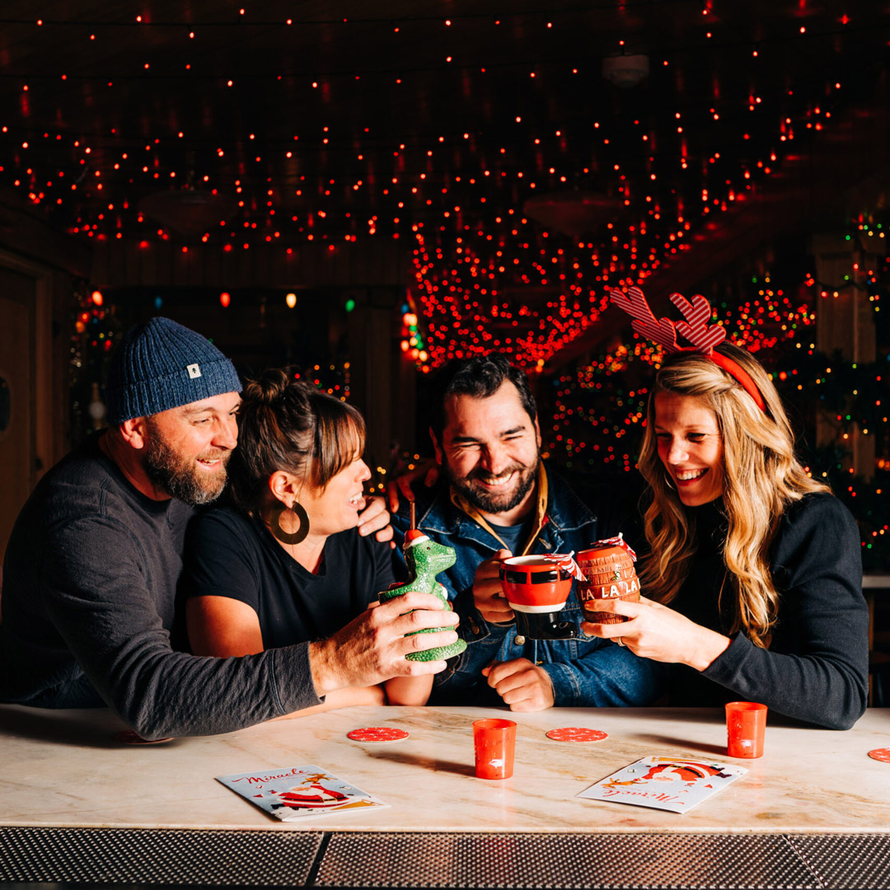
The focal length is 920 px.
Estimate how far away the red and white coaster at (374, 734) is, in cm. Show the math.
Opposite edges: (346, 734), (408, 734)
Actual size ≈ 12.1 cm
Size in the image = 408 − 346 = 62 px
Distance = focal length × actual size / size in the image = 920 × 12.1 / 62 = 179.5 cm
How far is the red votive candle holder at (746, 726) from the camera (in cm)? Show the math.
Opposite edges: (745, 701), (745, 758)
Actual size ≈ 10.1 cm
Size in the image = 758 − 701 = 57 px
Distance = focal length × actual size / size in the image = 920 × 10.1 / 57 = 163.0 cm
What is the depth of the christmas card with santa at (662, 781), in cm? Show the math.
Opposite edges: (579, 796), (746, 769)
Actual size ≈ 27.7 cm
Size in the image = √((746 − 579)² + (796 − 769)²) = 169 px
Distance = focal length × actual size / size in the image = 920 × 27.7 / 169 = 150.8 cm
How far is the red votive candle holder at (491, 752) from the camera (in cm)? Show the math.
Opposite edges: (494, 718), (494, 779)
Actual size ≈ 10.0 cm
Size in the image = 779 − 718 = 61 px
Distance = focal length × actual size / size in the image = 920 × 10.0 / 61 = 150.8 cm
